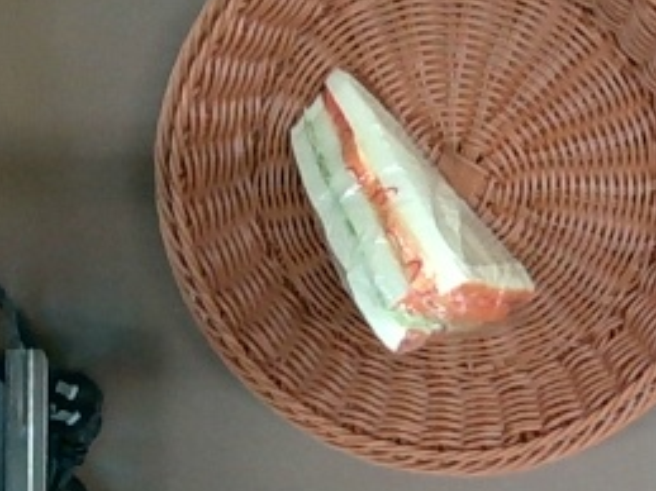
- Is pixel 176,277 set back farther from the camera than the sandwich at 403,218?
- Yes
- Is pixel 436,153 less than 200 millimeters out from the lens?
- No
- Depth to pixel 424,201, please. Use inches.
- Somewhere near 17.3 inches.
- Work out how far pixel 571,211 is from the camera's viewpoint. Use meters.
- It's 0.503 meters away.
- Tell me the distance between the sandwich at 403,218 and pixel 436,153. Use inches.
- It comes to 3.5 inches.
